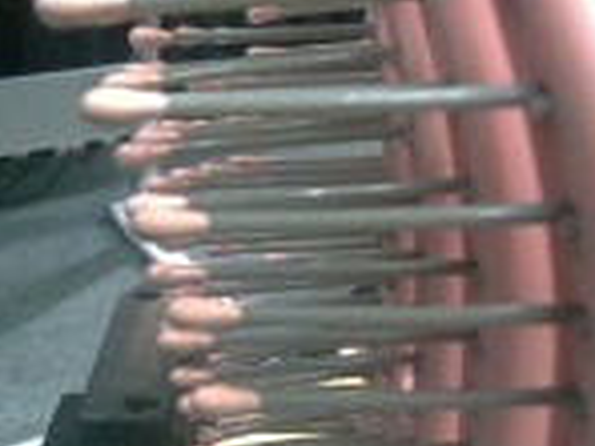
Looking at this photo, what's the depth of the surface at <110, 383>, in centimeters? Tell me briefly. In this image, the depth of the surface at <110, 383> is roughly 9 cm.
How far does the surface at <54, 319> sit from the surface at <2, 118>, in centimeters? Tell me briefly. A string stretched from the surface at <2, 118> to the surface at <54, 319> would measure 40 cm.
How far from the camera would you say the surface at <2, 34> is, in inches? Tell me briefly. The surface at <2, 34> sits 67 in from the camera.
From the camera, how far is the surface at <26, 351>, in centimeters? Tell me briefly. The range from the camera to the surface at <26, 351> is 155 cm.
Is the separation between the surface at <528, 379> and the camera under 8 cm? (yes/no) Yes.
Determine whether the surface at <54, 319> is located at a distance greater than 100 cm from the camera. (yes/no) Yes.
